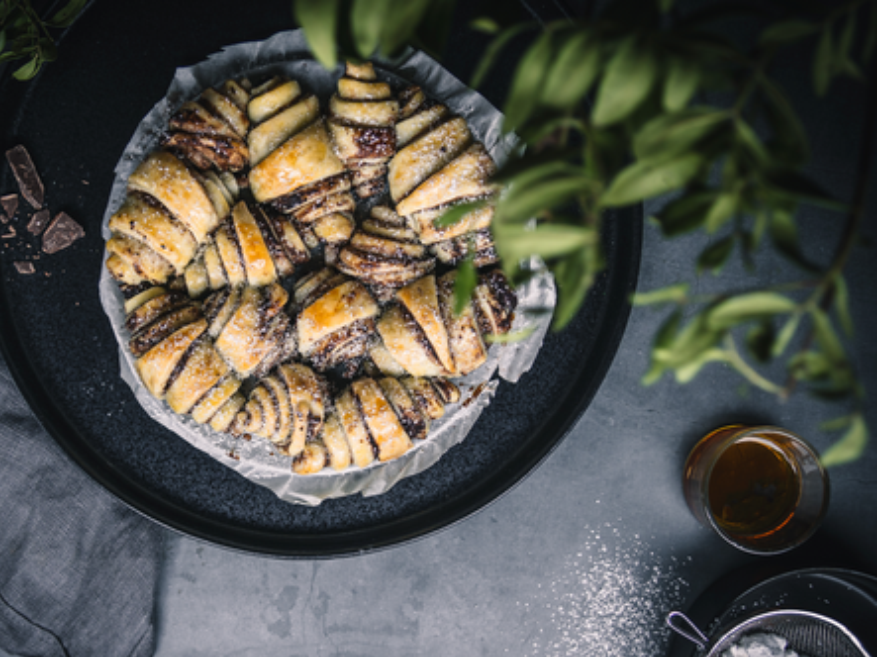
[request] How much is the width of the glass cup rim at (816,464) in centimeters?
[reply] 6.7 cm
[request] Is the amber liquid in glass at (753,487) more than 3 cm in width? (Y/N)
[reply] Y
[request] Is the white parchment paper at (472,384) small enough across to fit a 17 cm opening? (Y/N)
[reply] N
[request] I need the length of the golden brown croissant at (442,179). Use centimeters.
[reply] 9.0 cm
